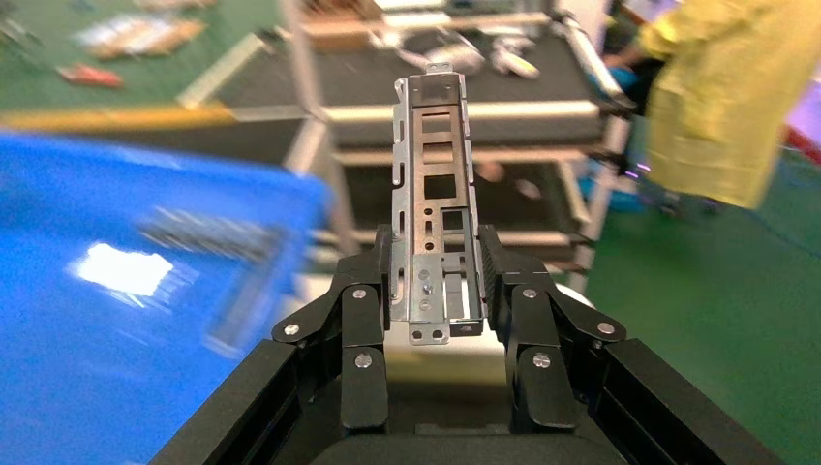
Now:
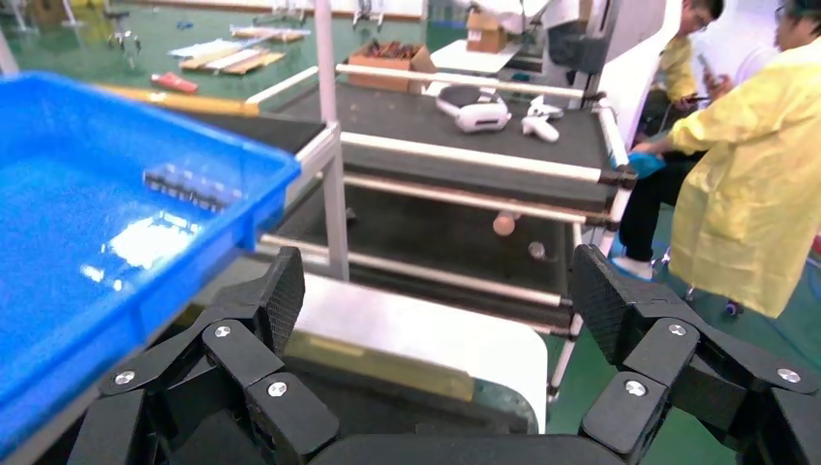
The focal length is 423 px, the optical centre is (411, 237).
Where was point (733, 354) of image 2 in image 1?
on the gripper
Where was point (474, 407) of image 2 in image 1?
hidden
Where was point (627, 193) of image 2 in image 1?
[623, 120]
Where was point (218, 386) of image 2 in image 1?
on the gripper
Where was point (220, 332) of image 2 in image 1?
on the gripper
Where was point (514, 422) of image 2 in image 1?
hidden
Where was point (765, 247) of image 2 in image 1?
[738, 142]
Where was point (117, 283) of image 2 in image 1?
hidden
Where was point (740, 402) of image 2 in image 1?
on the gripper
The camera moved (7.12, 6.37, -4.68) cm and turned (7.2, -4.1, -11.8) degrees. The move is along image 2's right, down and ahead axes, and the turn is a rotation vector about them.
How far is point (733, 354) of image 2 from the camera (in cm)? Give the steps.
Match in image 1: it moves with the camera, so can't triangulate
Depth ≈ 9.7 cm
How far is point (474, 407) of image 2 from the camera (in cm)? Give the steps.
Match in image 1: hidden, so can't triangulate
Depth ≈ 50.3 cm
